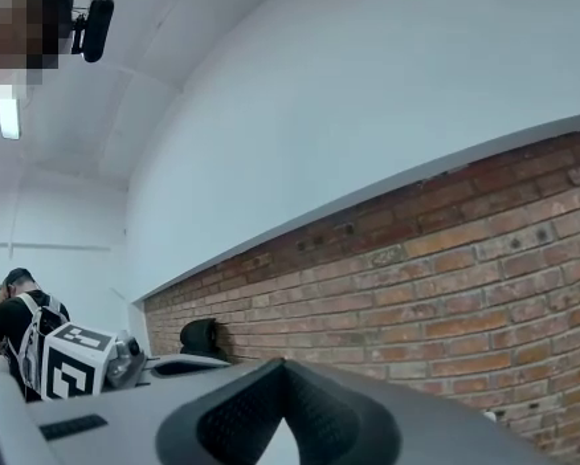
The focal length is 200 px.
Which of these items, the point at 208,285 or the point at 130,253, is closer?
the point at 208,285

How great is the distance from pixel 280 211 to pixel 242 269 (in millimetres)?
415

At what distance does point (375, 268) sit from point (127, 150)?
8.811 feet

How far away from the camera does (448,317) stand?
0.41 m

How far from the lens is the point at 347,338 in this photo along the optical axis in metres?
0.57

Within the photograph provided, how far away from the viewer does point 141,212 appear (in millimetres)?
1731

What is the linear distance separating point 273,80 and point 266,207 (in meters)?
0.56

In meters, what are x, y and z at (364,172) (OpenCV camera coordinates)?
(0.185, -0.152, 0.484)

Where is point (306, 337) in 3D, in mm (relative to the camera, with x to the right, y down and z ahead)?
(60, 379, 662)

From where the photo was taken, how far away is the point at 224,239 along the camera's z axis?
2.607ft

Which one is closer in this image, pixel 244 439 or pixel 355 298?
pixel 244 439

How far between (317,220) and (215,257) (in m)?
0.47

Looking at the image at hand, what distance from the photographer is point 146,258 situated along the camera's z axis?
1483mm

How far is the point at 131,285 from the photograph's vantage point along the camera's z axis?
5.942ft

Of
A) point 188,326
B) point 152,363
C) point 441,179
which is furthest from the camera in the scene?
point 188,326

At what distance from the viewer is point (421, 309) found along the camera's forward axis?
1.508ft

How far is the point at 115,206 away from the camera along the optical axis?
216.5cm

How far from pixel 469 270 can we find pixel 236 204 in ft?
2.59

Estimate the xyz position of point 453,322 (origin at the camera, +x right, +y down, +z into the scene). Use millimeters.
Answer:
(433, 221, 401)

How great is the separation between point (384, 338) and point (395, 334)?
0.04 meters

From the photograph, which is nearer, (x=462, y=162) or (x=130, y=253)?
(x=462, y=162)

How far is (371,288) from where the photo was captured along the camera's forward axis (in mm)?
559

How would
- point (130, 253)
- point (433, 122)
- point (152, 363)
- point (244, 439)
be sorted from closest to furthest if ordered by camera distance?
point (244, 439) → point (152, 363) → point (433, 122) → point (130, 253)
